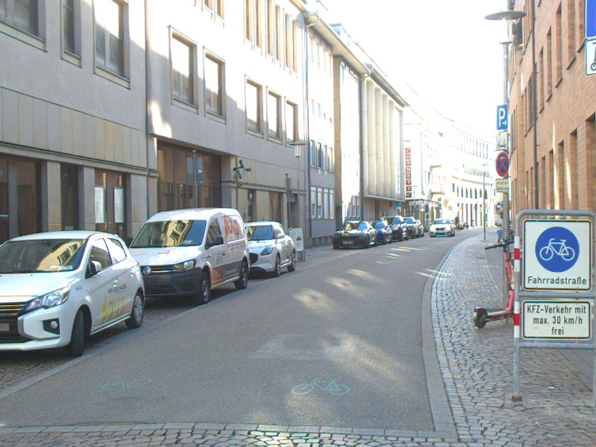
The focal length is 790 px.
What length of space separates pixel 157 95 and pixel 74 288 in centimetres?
1403

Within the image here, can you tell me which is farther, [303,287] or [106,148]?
[106,148]

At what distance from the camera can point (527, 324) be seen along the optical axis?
22.7ft

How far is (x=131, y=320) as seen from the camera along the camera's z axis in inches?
478

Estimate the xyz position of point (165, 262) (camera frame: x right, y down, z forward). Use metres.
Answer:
(-2.46, 0.69, 14.76)

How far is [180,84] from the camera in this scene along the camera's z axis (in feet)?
82.6

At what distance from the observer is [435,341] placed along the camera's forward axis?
10.2m

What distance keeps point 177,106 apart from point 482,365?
57.9ft

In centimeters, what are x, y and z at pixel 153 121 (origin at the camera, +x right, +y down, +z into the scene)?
(-414, -278, 2269)

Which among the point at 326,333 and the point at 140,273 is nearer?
the point at 326,333

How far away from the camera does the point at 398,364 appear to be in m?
8.57

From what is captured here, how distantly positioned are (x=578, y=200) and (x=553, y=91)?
5320mm

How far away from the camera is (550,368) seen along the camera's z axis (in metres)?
8.38

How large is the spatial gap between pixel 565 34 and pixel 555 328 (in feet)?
55.4

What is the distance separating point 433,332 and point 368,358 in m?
2.32

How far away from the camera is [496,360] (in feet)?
28.7

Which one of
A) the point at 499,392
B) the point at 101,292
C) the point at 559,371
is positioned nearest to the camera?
the point at 499,392

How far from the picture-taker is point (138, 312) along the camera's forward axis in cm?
1209

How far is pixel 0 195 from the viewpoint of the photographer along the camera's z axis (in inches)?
586

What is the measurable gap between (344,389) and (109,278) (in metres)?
4.65

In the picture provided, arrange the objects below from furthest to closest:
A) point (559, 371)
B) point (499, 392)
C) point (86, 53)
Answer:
point (86, 53)
point (559, 371)
point (499, 392)

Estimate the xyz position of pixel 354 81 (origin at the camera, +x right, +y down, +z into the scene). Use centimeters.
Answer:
(398, -953, 5598)
